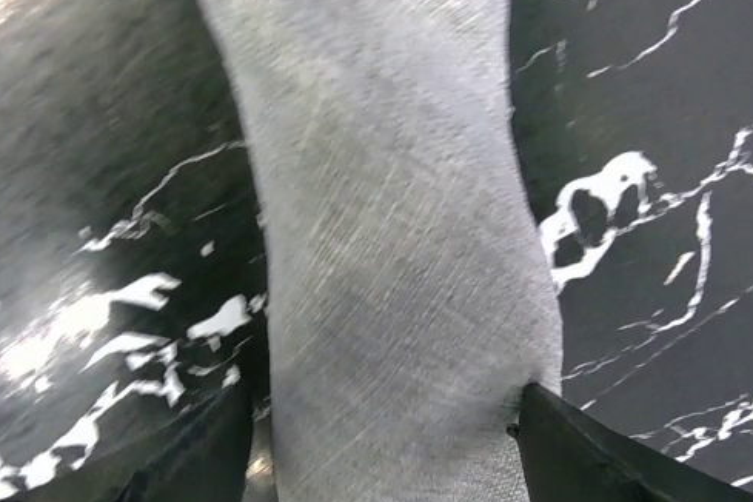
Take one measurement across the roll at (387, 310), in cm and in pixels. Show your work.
Real size: about 6.3 cm
Endpoints: (269, 326), (551, 288)
Size in the image = sqrt((551 - 269)^2 + (326 - 288)^2) = 285 px
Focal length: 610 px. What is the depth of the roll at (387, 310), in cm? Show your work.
Distance = focal length * real size / size in the image = 610 * 6.3 / 285 = 13.5 cm
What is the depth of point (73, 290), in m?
0.134
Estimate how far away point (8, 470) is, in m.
0.143
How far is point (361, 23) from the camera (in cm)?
10.0
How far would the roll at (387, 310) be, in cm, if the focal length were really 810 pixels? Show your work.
Distance = focal length * real size / size in the image = 810 * 6.3 / 285 = 17.9 cm
